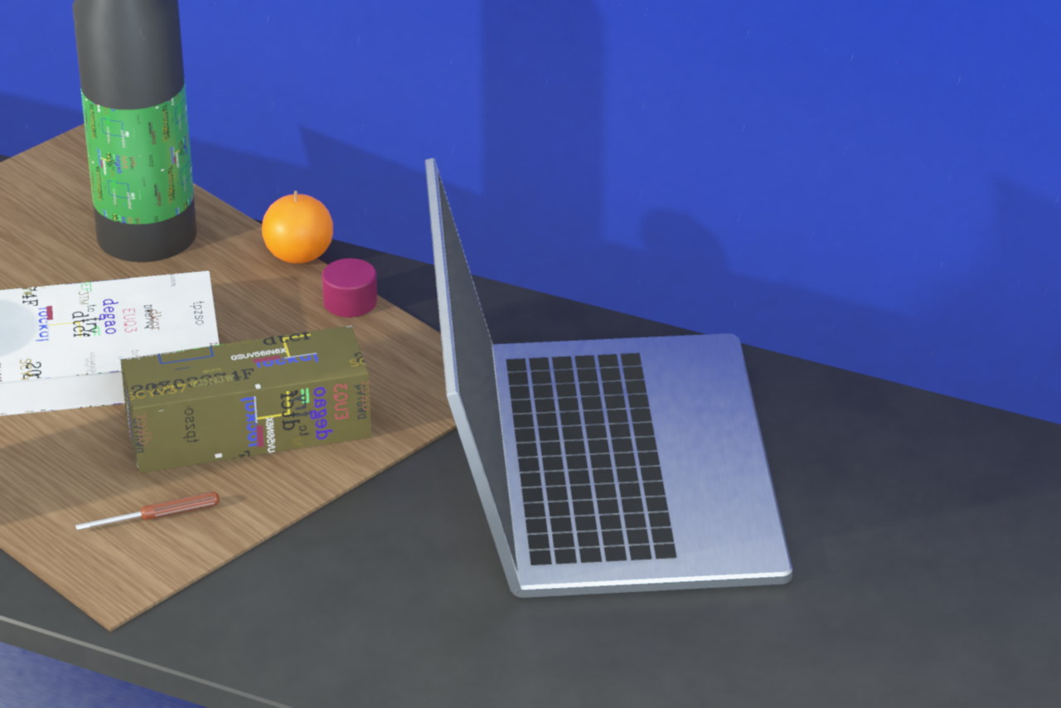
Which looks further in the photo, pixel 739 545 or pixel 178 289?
pixel 178 289

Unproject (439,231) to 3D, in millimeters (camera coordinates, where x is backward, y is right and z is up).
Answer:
(-2281, -70, 94)

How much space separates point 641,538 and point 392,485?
211mm

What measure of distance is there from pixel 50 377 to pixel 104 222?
0.226 m

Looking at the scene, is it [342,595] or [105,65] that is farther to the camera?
[105,65]

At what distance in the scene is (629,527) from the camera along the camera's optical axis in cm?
228.3

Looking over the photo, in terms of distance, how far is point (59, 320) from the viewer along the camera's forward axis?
2463mm

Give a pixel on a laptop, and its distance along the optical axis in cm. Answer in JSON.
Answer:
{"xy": [607, 450], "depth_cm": 236.0}

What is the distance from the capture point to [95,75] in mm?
2489

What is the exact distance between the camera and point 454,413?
2126 millimetres

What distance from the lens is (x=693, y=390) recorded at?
95.51 inches

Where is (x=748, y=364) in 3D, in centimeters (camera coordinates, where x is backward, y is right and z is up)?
(-247.5, 18.2, -0.9)

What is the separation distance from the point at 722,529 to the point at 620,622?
4.88 inches

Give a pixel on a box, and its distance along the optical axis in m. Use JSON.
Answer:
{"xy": [246, 398], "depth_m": 2.336}

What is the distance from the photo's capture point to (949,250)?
271.8cm

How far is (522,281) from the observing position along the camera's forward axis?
295.0cm

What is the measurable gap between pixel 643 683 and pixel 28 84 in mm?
1217

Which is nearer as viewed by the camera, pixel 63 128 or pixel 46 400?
pixel 46 400

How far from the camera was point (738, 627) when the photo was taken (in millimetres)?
2209
